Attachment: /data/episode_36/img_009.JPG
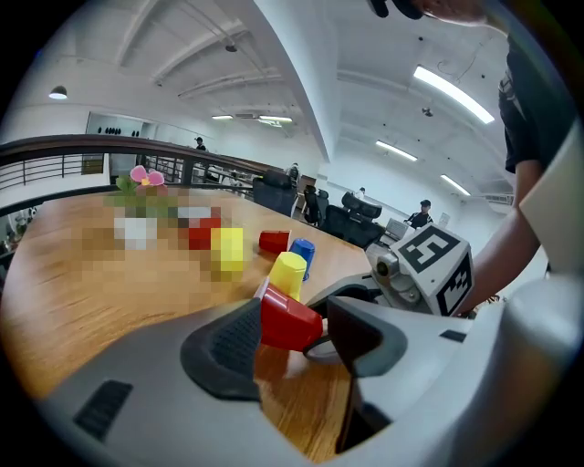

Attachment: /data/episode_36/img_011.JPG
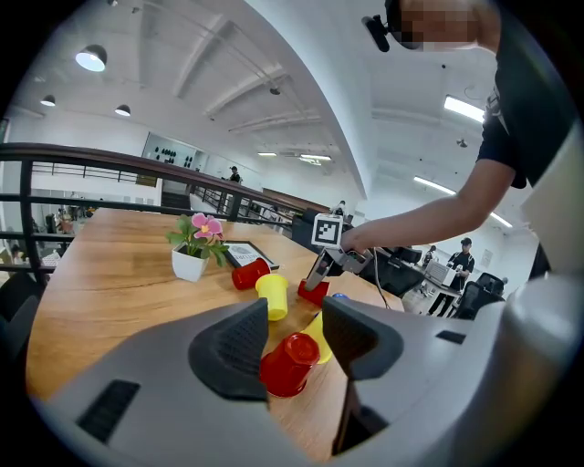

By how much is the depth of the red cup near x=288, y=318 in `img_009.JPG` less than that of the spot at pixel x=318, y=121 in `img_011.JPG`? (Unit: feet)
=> 9.2 feet
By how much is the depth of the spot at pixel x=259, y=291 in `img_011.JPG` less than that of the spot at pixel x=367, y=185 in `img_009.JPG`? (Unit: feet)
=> 12.9 feet
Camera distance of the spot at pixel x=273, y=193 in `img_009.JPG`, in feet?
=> 4.7 feet
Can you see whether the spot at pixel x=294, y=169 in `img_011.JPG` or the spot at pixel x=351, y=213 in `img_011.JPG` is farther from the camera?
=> the spot at pixel x=294, y=169 in `img_011.JPG`
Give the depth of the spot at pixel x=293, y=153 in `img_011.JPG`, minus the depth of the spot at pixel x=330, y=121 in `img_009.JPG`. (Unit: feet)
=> 7.6 feet
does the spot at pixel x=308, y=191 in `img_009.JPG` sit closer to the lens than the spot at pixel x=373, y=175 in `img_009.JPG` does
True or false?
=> true
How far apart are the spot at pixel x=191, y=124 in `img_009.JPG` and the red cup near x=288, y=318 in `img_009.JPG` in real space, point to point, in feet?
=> 22.3 feet
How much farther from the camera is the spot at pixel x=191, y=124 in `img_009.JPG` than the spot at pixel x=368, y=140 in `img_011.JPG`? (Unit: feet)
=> 4.7 feet
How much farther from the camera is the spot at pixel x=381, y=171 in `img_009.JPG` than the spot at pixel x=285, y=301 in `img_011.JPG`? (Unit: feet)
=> 12.1 feet
